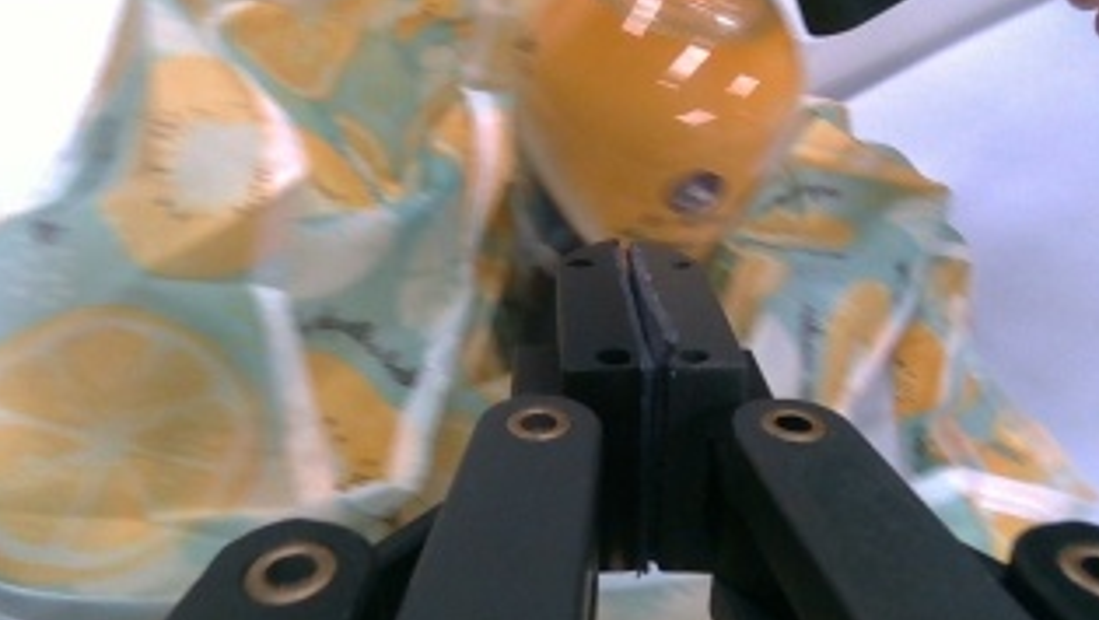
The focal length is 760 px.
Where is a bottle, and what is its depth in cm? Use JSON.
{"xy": [663, 99], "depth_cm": 14.0}
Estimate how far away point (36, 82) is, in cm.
30.8
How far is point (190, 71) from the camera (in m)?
0.14
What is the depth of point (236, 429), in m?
0.15
